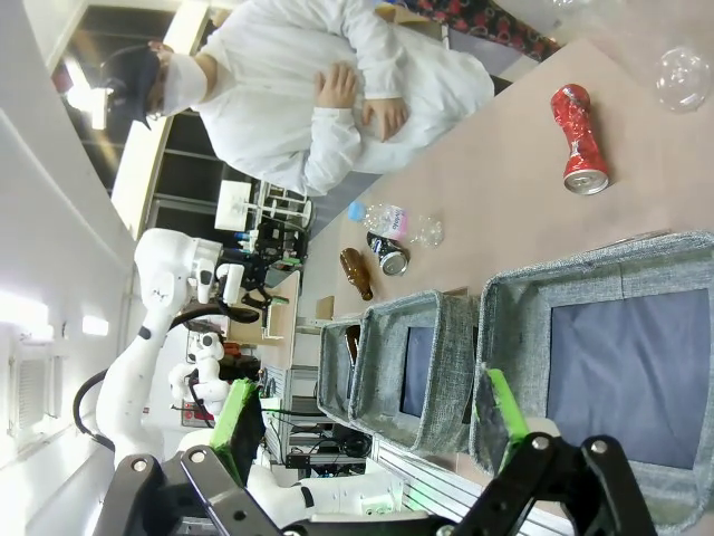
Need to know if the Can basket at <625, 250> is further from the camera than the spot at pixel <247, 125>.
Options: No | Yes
No
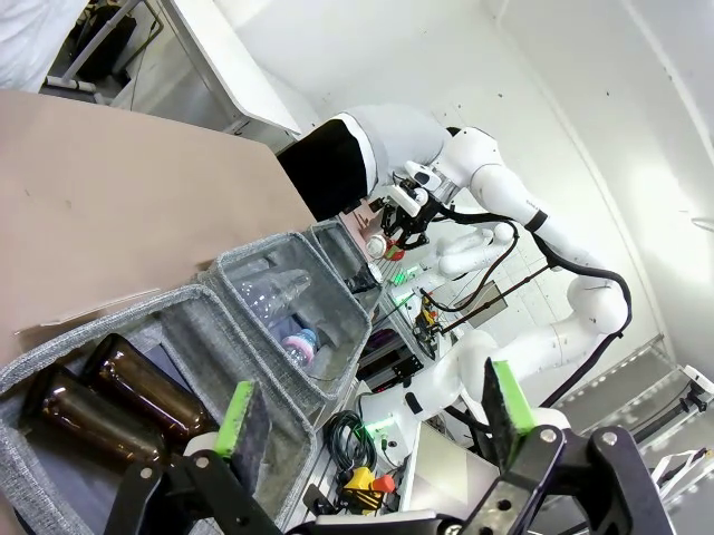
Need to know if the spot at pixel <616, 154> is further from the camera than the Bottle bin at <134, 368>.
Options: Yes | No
Yes
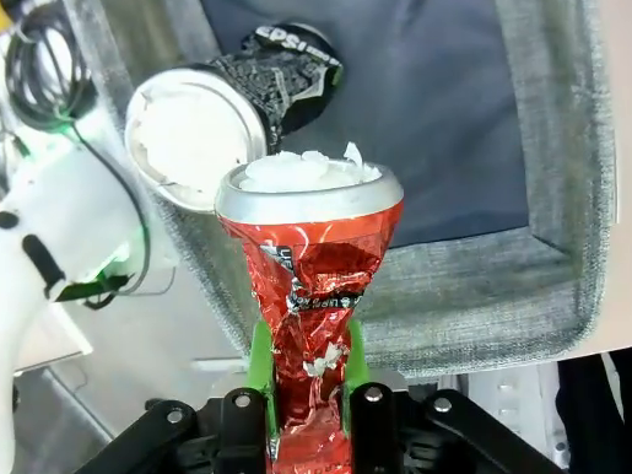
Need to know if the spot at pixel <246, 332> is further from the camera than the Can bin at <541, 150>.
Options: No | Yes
Yes
